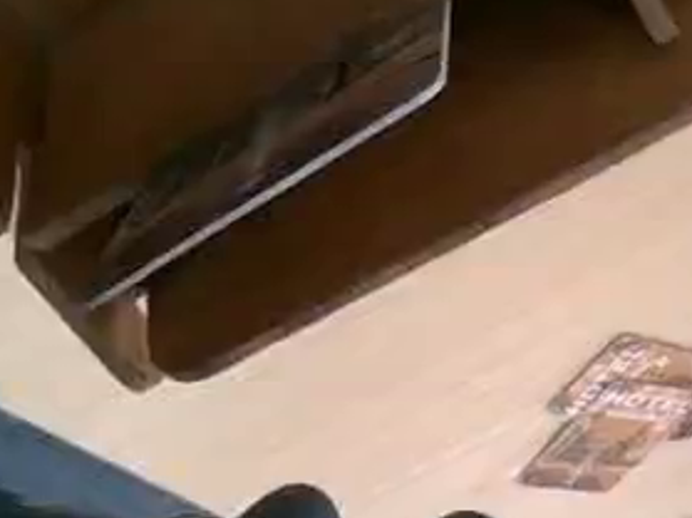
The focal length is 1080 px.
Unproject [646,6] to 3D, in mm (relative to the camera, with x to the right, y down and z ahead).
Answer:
(43, -36, 151)

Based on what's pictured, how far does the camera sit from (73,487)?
181.2 cm

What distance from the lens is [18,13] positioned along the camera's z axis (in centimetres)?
21.0

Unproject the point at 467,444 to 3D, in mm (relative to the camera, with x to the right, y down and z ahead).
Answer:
(55, 83, 471)

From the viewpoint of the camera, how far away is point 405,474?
1.582 feet

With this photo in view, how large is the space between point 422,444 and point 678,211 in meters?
0.158

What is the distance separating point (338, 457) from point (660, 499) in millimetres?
188

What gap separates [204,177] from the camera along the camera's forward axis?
152mm

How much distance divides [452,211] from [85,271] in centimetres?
6.2

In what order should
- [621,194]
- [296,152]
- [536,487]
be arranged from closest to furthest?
1. [296,152]
2. [621,194]
3. [536,487]

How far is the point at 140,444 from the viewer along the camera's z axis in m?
0.432

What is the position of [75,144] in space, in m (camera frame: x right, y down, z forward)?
(-0.045, -0.019, 0.186)

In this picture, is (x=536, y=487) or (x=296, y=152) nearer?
(x=296, y=152)

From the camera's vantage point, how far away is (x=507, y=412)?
0.456 metres

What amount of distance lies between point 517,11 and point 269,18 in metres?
0.041

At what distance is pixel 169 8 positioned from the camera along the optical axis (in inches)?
7.75

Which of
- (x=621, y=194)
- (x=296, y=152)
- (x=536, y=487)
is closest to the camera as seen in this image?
(x=296, y=152)

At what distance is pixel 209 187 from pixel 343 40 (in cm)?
3.2

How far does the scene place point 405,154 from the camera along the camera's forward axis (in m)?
0.177

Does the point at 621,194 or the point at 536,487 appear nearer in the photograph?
the point at 621,194

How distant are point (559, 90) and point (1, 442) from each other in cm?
165.6

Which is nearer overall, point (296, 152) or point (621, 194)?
point (296, 152)

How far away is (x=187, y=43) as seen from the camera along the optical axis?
0.609 feet
